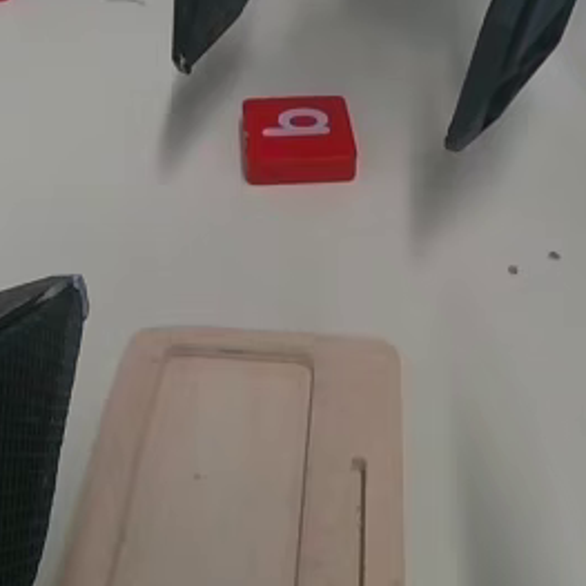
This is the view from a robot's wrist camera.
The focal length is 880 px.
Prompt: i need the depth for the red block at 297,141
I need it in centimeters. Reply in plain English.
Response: In this image, the depth of the red block at 297,141 is roughly 25.4 cm.

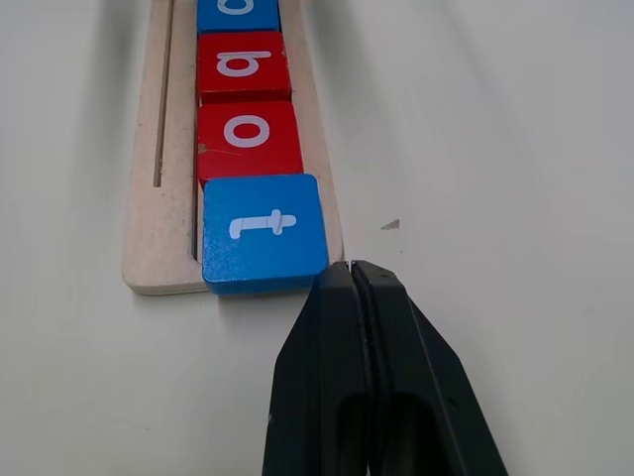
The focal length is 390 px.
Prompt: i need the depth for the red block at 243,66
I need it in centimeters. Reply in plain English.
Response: In this image, the depth of the red block at 243,66 is roughly 12.4 cm.

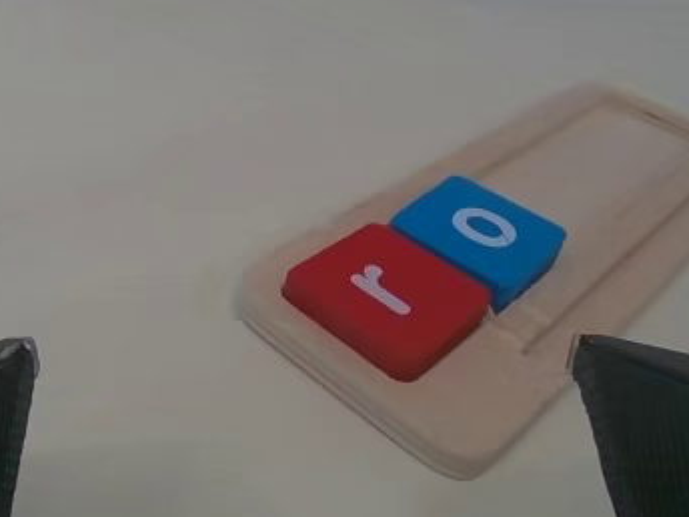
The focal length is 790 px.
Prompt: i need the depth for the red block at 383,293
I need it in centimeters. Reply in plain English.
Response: In this image, the depth of the red block at 383,293 is roughly 16.4 cm.

